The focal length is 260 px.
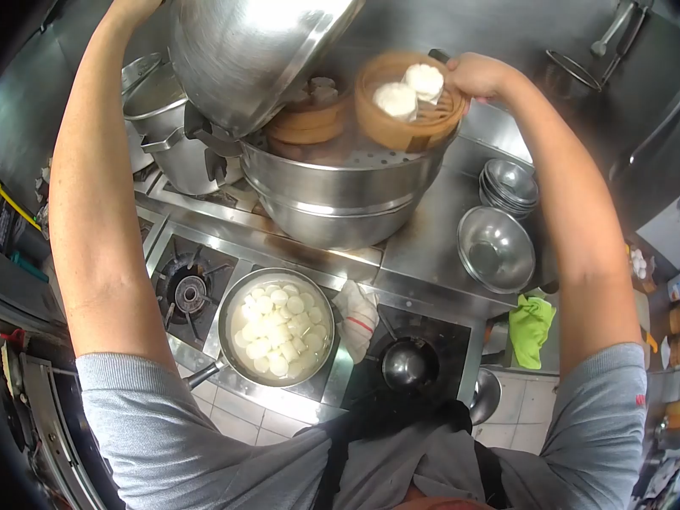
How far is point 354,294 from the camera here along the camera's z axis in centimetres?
68.9

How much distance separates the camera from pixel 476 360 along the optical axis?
620 millimetres

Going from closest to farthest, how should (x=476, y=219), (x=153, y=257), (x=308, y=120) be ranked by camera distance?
(x=308, y=120) < (x=476, y=219) < (x=153, y=257)

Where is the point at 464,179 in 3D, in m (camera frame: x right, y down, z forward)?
(0.370, -0.226, 0.698)

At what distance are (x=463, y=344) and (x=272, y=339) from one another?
516 mm

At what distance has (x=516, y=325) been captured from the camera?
529 millimetres

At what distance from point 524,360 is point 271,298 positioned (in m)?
0.669

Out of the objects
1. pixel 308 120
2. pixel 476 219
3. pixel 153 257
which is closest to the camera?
pixel 308 120

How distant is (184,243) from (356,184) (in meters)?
0.647

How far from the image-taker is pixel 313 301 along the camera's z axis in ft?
2.151

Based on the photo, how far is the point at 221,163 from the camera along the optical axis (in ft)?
1.347

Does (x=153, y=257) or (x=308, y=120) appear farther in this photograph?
(x=153, y=257)

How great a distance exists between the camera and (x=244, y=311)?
0.640 m

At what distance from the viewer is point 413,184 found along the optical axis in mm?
448

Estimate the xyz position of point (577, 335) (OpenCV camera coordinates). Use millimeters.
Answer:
(195, 68, 141)

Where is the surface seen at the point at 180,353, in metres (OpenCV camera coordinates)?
(-0.485, 0.294, 0.641)

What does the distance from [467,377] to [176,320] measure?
881 mm

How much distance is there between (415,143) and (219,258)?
0.663 m

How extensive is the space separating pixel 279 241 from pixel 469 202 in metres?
0.564

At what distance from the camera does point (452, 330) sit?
2.192 feet

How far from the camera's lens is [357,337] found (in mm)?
626
